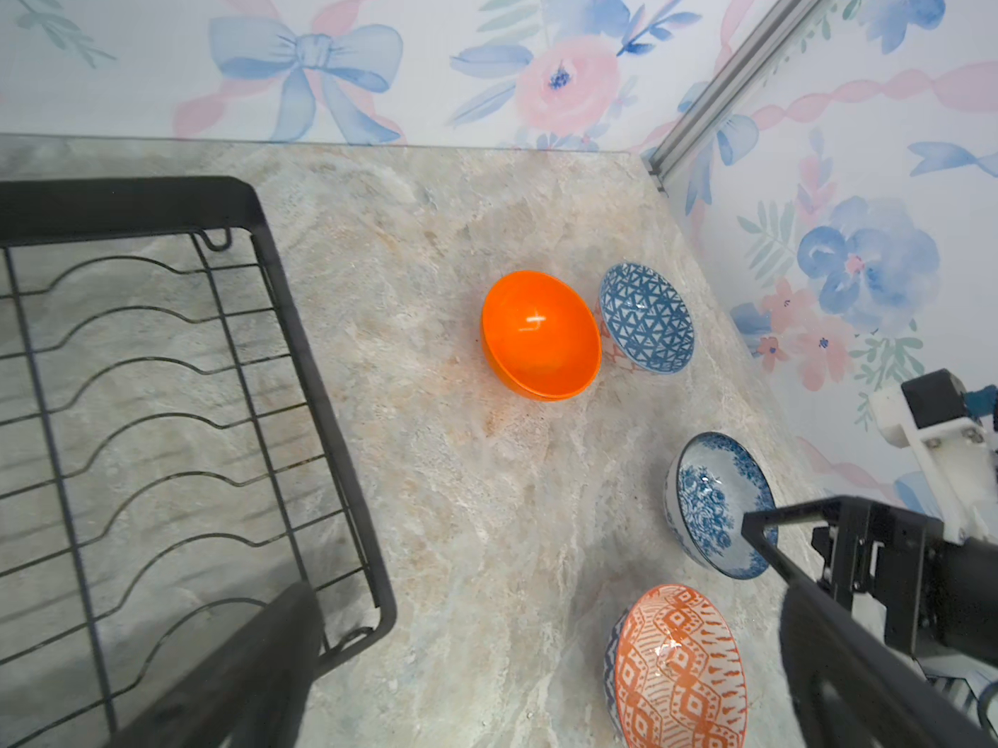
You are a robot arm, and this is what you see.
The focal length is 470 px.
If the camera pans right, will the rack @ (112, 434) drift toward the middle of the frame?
no
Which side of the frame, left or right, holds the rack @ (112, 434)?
left
